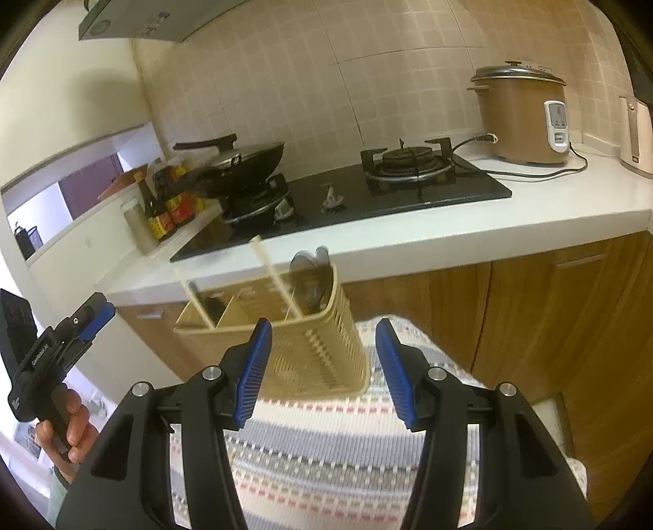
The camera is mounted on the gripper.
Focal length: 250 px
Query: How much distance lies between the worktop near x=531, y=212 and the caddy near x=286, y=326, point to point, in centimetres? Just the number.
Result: 36.0
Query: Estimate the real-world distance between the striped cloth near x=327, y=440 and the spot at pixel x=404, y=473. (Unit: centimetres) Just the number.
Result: 9.4
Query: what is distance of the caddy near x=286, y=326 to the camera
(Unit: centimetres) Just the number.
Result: 19.6
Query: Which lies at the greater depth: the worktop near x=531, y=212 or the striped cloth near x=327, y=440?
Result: worktop
